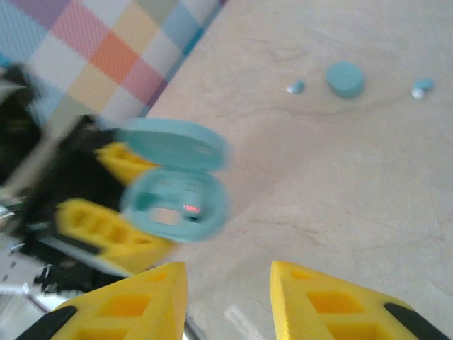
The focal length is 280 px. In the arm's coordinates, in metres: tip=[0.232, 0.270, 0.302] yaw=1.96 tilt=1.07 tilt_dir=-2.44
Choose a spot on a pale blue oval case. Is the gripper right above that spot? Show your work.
Pale blue oval case: at (178, 203)
Spot straight below the gripper: (355, 315)
Gap right in the picture ≈ -0.040 m
Gap up in the picture ≈ 0.044 m
Picture right, in the arm's axes = (cos(yaw), sin(yaw)) = (cos(1.96), sin(1.96)) = (-0.379, 0.925)
Picture up, in the arm's axes = (-sin(yaw), cos(yaw)) = (-0.925, -0.379)
Move = gap right * picture right + gap up * picture up = -0.040 * (-0.379, 0.925) + 0.044 * (-0.925, -0.379) = (-0.026, -0.054) m
New position = tip + move = (0.232, 0.270) + (-0.026, -0.054) = (0.206, 0.216) m
Length of the move = sqrt((-0.026)^2 + (-0.054)^2) = 0.060 m
Lined up (within 0.02 m)? 0.060 >= 0.02, so no
